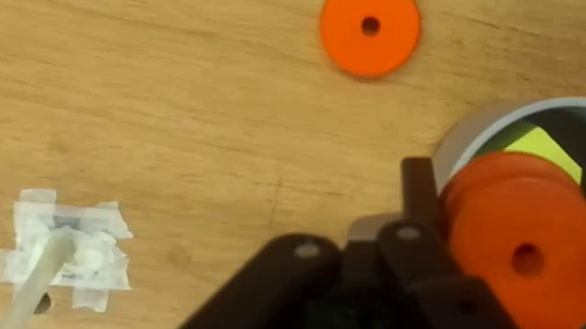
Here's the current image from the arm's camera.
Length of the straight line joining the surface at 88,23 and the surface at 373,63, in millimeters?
105 millimetres
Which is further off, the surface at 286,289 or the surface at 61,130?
The surface at 61,130
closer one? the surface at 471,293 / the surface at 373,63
The surface at 471,293
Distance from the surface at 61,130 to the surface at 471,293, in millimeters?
202 millimetres
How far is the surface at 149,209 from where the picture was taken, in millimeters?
270 millimetres
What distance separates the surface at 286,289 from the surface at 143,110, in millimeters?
167 millimetres
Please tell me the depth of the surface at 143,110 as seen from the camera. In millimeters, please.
262 millimetres
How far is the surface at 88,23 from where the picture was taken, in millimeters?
256 millimetres
